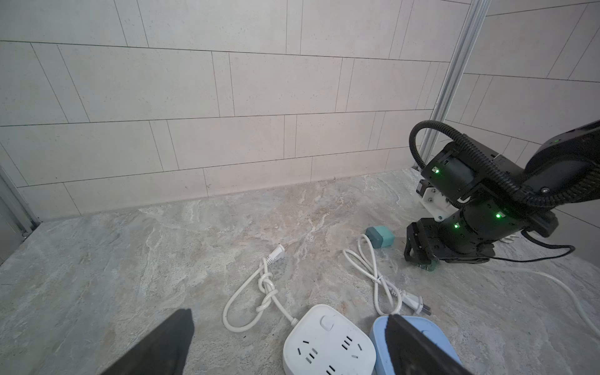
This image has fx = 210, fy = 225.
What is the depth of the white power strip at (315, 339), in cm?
27.2
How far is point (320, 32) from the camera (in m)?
0.519
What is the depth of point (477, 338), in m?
0.305
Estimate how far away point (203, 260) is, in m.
0.407
